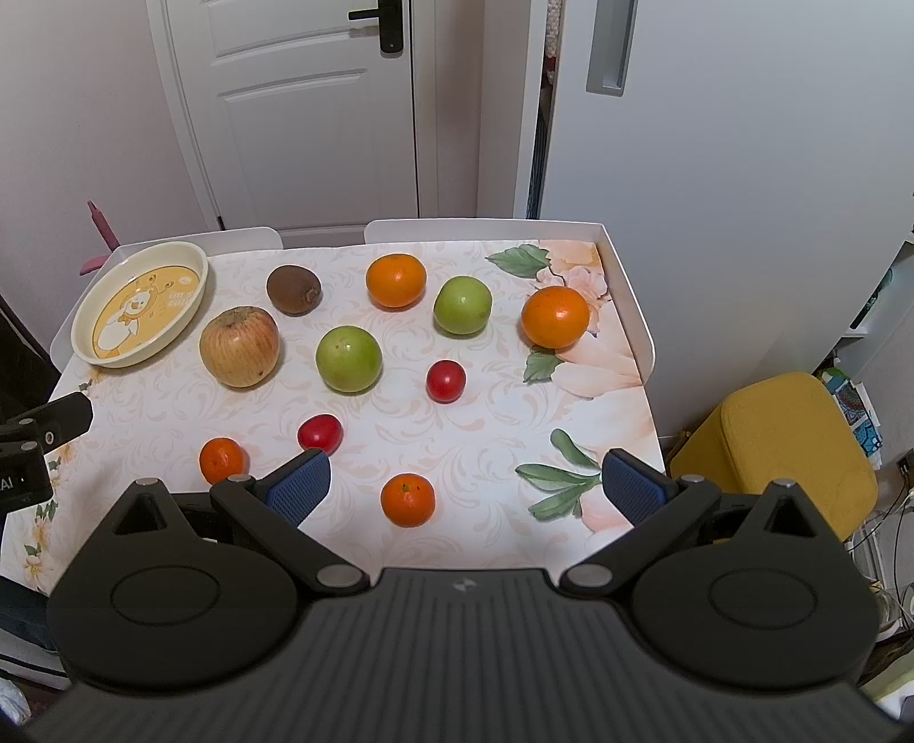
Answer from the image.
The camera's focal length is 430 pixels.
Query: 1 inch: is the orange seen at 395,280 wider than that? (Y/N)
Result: Y.
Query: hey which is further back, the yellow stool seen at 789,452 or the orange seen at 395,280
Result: The yellow stool, it's more distant.
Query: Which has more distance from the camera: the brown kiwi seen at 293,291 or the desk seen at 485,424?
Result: The farther one is the brown kiwi.
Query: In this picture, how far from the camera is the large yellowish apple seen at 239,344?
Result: The large yellowish apple seen at 239,344 sits about 12.3 inches away.
